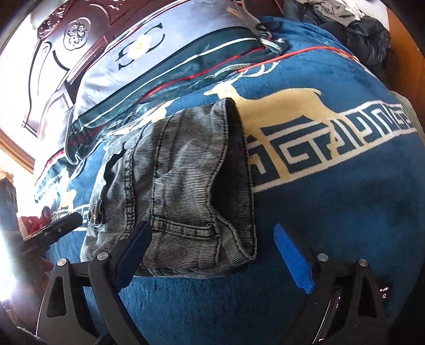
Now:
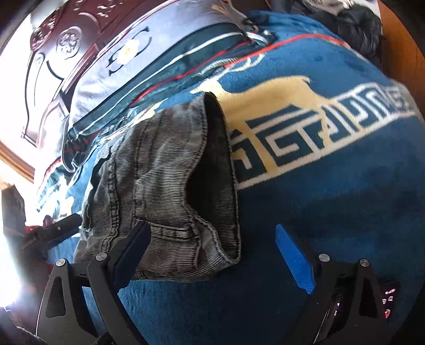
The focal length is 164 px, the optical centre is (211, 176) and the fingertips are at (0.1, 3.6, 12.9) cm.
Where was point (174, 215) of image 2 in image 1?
[195, 214]
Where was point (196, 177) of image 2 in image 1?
[218, 180]
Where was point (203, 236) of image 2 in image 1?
[223, 234]
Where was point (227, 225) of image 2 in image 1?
[244, 225]
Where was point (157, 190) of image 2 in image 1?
[179, 190]
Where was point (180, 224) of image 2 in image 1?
[201, 224]
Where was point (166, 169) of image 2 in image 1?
[190, 171]
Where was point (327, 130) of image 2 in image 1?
[335, 143]
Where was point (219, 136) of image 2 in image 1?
[238, 142]
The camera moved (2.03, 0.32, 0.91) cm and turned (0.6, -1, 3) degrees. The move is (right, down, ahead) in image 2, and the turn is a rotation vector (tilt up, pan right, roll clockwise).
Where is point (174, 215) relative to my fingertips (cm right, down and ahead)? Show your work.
Match in image 1: (195, 214)
Lens distortion: small
With the camera's turn undone = (195, 214) rotated by (-0.6, 1, -3) degrees = (200, 216)
Disparity in x = 200 - 174 = 26 px
Pixels from centre = 200 - 211 = -11 px
Depth = (focal length * move right - pixels from centre * move ahead) / disparity = (164 * 2.03 - (-11) * 0.91) / 26 = (332.92 - (-10.01)) / 26 = 342.93 / 26 = 13.2 cm
Right of the camera = (x - centre x) * depth / focal length = (174 - 211) * 13.2 / 164 = -3.0 cm
Down from the camera = (y - centre y) * depth / focal length = (215 - 176) * 13.2 / 164 = 3.1 cm
Offset = (right, down, depth) - fingertips = (-3.0, 3.1, 13.2) - (0.1, 3.6, 12.9) = (-3.1, -0.5, 0.3) cm
Between the fingers? maybe
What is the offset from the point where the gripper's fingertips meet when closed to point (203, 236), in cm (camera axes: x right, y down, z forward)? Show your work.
Match in image 1: (223, 234)
Lens distortion: small
With the camera's turn undone = (223, 234) rotated by (-0.6, 1, -3) degrees = (229, 235)
Disparity in x = 229 - 203 = 26 px
Pixels from centre = 229 - 211 = 18 px
Depth = (focal length * move right - pixels from centre * move ahead) / disparity = (164 * 2.03 - 18 * 0.91) / 26 = (332.92 - 16.38) / 26 = 316.54 / 26 = 12.2 cm
Right of the camera = (x - centre x) * depth / focal length = (203 - 211) * 12.2 / 164 = -0.6 cm
Down from the camera = (y - centre y) * depth / focal length = (236 - 176) * 12.2 / 164 = 4.5 cm
Offset = (right, down, depth) - fingertips = (-0.6, 4.5, 12.2) - (0.1, 3.6, 12.9) = (-0.7, 0.9, -0.7) cm
Between the fingers? yes
